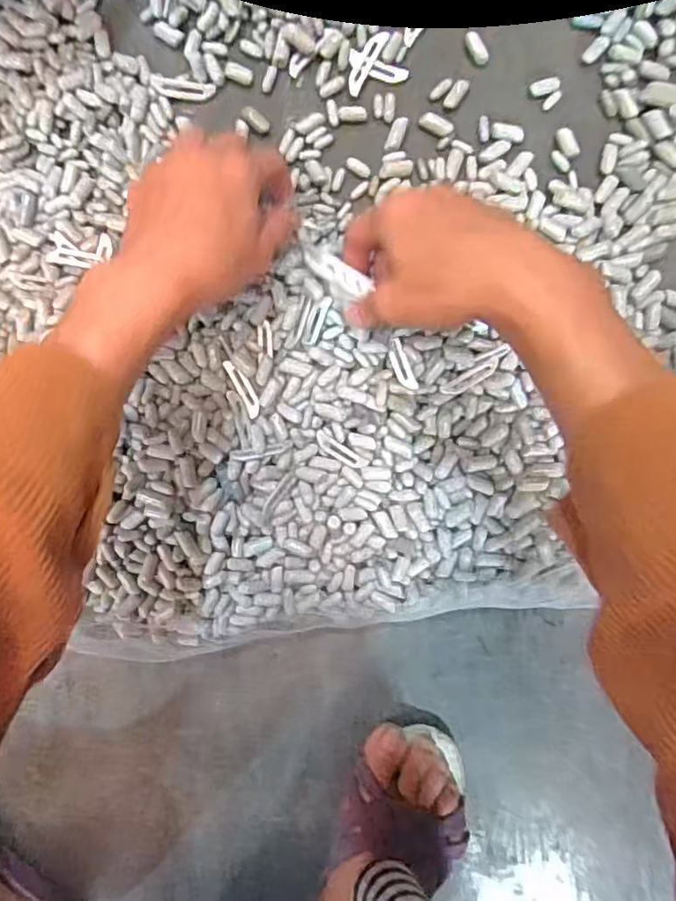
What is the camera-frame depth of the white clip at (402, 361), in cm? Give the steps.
Edges: (392, 339), (414, 391)
Physical span parallel to the image plane ≈ 3.6 cm
Span in pixels = √((414 - 392)² + (391 - 339)²) = 56 px
Focal length ≈ 600 px
Distance = focal length · physical span / span in pixels = 600 · 3.6 / 56 = 38.6 cm
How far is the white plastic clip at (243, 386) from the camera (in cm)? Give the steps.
Edges: (228, 360), (258, 416)
Physical span parallel to the image plane ≈ 4.0 cm
Span in pixels = √((258 - 228)² + (416 - 360)²) = 64 px
Distance = focal length · physical span / span in pixels = 600 · 4.0 / 64 = 37.5 cm
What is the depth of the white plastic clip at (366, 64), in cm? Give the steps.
Edges: (385, 31), (350, 96)
Physical span parallel to the image plane ≈ 4.6 cm
Span in pixels = √((385 - 350)² + (96 - 31)²) = 74 px
Distance = focal length · physical span / span in pixels = 600 · 4.6 / 74 = 37.3 cm
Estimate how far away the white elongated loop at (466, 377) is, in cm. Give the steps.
Edges: (440, 391), (499, 359)
Physical span parallel to the image plane ≈ 4.3 cm
Span in pixels = √((499 - 440)² + (391 - 359)²) = 67 px
Distance = focal length · physical span / span in pixels = 600 · 4.3 / 67 = 38.5 cm
